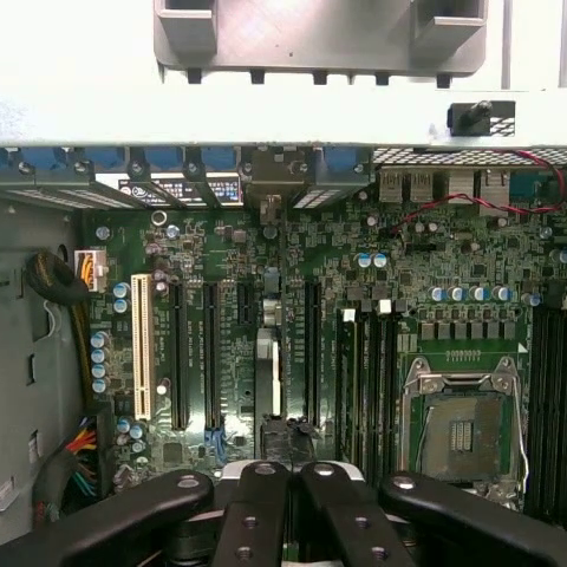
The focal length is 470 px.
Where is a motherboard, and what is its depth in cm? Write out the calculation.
Location: (357, 330)
Edges: (90, 312), (535, 345)
Apparent span = sqrt((535 - 90)^2 + (345 - 312)^2) = 446 px
Physical span: about 27.8 cm
Distance = focal length * physical span / apparent span = 470 * 27.8 / 446 = 29.3 cm
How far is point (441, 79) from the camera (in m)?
0.296
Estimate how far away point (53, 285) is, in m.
0.217
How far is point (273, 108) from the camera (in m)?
0.129
